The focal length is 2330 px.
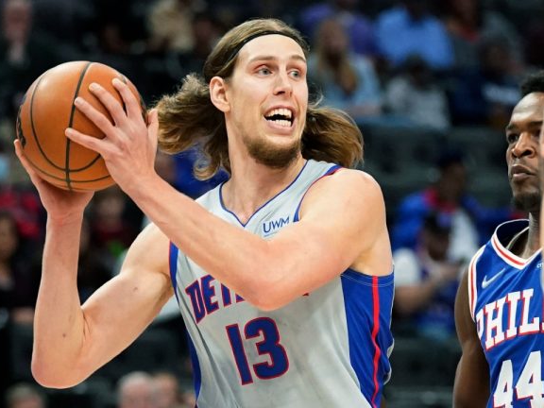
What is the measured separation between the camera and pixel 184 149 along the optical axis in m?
9.62

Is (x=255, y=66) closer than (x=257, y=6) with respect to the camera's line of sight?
Yes

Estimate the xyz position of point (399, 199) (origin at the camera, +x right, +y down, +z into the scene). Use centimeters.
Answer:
(120, -4, 2190)

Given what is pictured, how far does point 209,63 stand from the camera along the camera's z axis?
29.8 feet

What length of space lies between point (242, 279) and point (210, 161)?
2660 millimetres

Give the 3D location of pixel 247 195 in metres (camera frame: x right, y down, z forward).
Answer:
(-0.09, -0.03, 8.75)

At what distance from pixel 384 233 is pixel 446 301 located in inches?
417

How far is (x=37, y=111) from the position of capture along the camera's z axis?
750 cm

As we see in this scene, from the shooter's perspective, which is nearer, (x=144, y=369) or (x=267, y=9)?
(x=144, y=369)

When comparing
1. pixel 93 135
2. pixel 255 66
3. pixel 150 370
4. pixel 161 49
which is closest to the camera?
pixel 93 135

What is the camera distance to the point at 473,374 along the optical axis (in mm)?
8911

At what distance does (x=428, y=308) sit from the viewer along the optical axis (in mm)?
18882

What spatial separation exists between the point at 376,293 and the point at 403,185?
45.5ft

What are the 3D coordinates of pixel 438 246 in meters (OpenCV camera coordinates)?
(1.36, 0.34, 18.99)

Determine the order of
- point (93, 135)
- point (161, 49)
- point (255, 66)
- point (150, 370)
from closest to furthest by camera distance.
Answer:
point (93, 135) → point (255, 66) → point (150, 370) → point (161, 49)

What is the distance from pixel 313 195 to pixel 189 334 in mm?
828

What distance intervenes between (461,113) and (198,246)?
18.9 metres

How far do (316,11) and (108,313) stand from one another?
17274mm

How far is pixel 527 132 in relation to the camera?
335 inches

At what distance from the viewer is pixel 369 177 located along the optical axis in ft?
26.9

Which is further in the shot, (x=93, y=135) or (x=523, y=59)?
(x=523, y=59)

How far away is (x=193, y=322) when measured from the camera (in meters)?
8.52

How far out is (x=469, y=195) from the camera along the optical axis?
2218 centimetres
